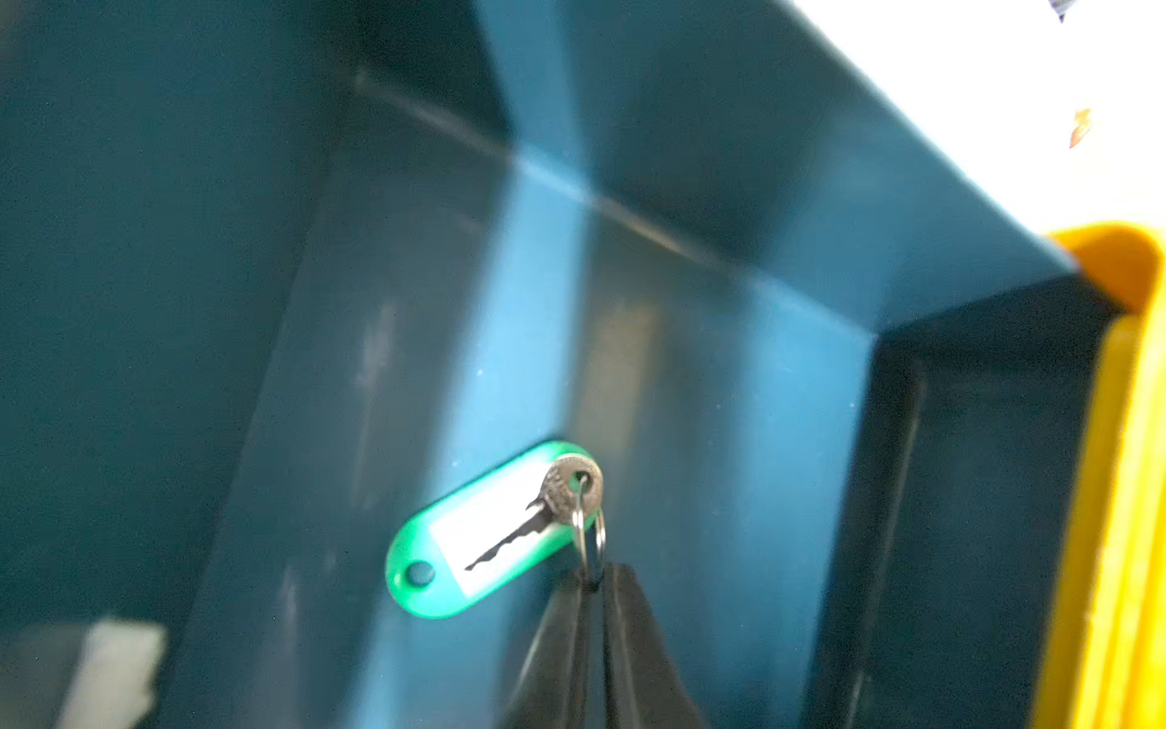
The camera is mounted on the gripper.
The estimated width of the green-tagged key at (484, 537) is 2.3 cm.
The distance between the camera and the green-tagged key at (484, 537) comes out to 8.9 cm.
